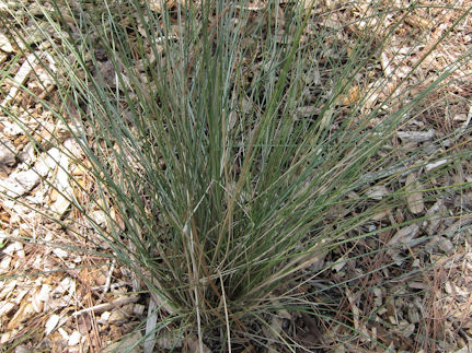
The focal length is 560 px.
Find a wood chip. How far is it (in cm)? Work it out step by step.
Location: (414, 195)
Endpoints: (411, 173), (417, 213)
Size in the image = sqrt((417 - 411)^2 + (213 - 173)^2) = 40 px
Physical size: about 5.5 cm
Distance from the camera = focal length * physical size / size in the image = 560 * 5.5 / 40 = 77.0 cm
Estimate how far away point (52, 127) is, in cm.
80.5
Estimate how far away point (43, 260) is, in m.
0.711
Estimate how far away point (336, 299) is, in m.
0.666
